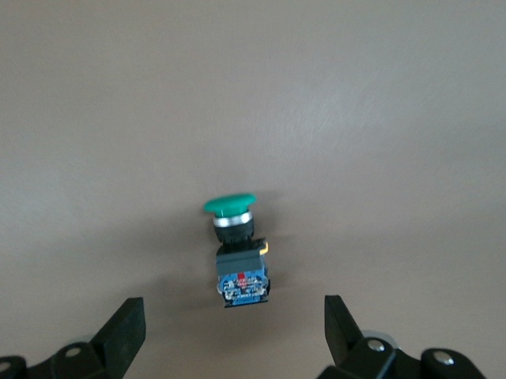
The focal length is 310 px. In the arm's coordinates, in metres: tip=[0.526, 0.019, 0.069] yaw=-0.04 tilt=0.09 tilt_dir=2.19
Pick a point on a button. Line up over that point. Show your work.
Button: at (238, 249)
Spot straight below the gripper: (243, 271)
Gap right in the image ≈ -0.003 m
Gap up in the image ≈ 0.015 m
Image right, in the arm's axes = (cos(yaw), sin(yaw)) = (cos(-0.04), sin(-0.04)) = (0.999, -0.040)
Image up, in the arm's axes = (-sin(yaw), cos(yaw)) = (0.040, 0.999)
Move = gap right * image right + gap up * image up = -0.003 * (0.999, -0.040) + 0.015 * (0.040, 0.999) = (-0.002, 0.015) m
New position = tip + move = (0.526, 0.019) + (-0.002, 0.015) = (0.524, 0.034) m
Length of the move = sqrt((-0.002)^2 + 0.015^2) = 0.015 m
Lined up already (within 0.02 m)? 0.015 < 0.02, so yes
